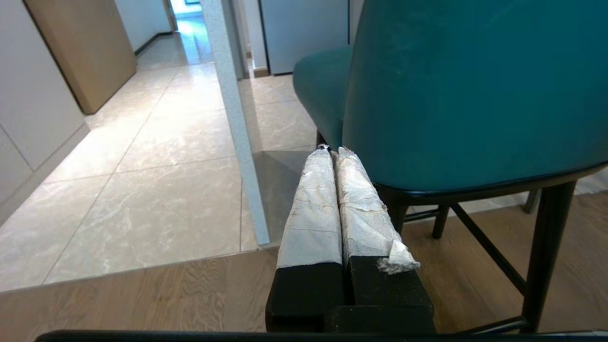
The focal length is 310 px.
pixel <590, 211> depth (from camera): 40.9 inches
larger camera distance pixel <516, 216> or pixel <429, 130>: pixel <516, 216>
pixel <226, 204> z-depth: 47.1 inches
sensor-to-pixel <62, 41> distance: 72.8 inches
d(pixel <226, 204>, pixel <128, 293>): 17.2 inches
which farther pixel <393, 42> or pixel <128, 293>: pixel <128, 293>
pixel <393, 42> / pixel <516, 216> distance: 42.4 inches
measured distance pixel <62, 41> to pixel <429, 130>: 92.8 inches
